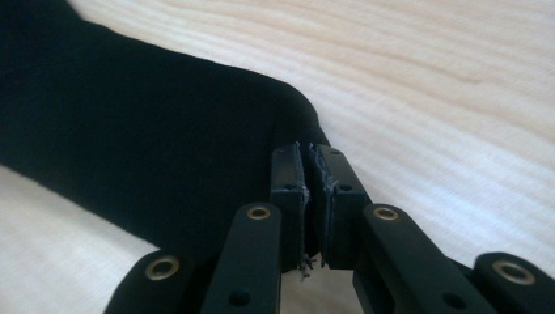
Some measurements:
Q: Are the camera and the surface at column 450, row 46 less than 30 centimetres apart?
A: Yep
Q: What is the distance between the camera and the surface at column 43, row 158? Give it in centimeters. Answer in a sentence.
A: The distance between the lens and the surface at column 43, row 158 is 11.3 centimetres.
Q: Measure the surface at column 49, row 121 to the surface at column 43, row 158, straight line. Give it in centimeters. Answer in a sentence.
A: The actual distance between the surface at column 49, row 121 and the surface at column 43, row 158 is close to 2.2 centimetres.
